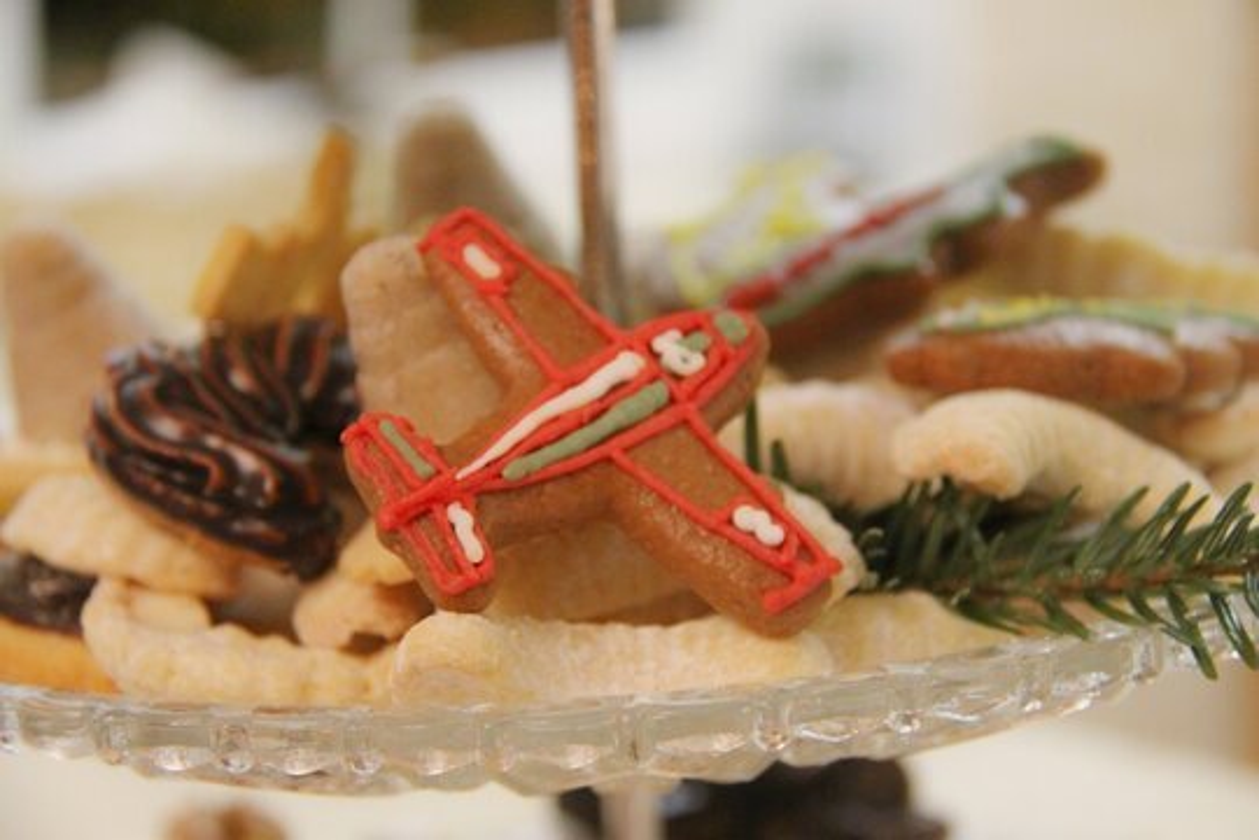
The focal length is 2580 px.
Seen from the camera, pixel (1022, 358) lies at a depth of 0.42 meters.
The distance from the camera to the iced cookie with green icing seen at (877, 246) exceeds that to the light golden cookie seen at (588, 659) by 0.10 meters.
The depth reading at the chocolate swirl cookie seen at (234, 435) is 0.41 meters.
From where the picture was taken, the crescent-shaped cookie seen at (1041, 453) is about 0.40 meters away.
